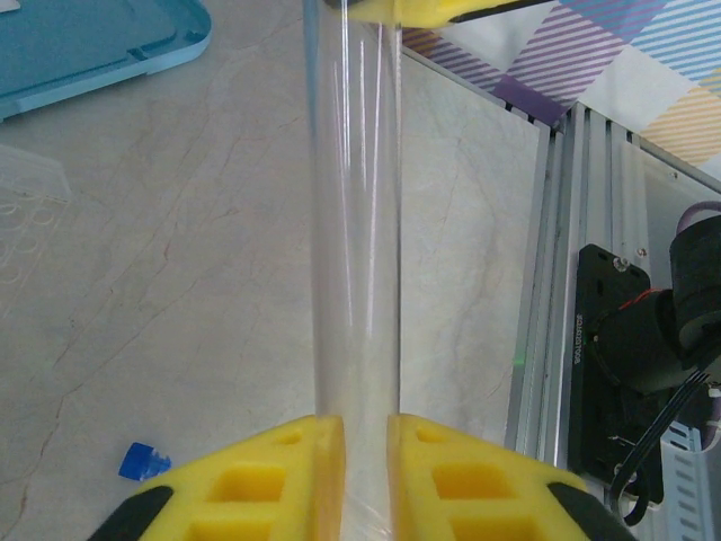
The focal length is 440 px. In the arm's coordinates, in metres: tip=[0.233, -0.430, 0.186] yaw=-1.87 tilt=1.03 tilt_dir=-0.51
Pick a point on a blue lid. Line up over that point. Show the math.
Blue lid: pixel (69, 47)
Where the gripper would land: (253, 495)
Gap right in the image ≈ -0.160 m
Gap up in the image ≈ 0.274 m
Image right, in the arm's axes = (cos(yaw), sin(yaw)) = (cos(-1.87), sin(-1.87)) = (-0.295, -0.956)
Image up, in the arm's axes = (-sin(yaw), cos(yaw)) = (0.956, -0.295)
Move = gap right * image right + gap up * image up = -0.160 * (-0.295, -0.956) + 0.274 * (0.956, -0.295) = (0.309, 0.072) m
Goal = tip + move = (0.233, -0.430) + (0.309, 0.072) = (0.542, -0.358) m
Length of the move = sqrt(0.309^2 + 0.072^2) = 0.317 m
Lined up before moving (within 0.02 m)? 0.317 >= 0.02, so no
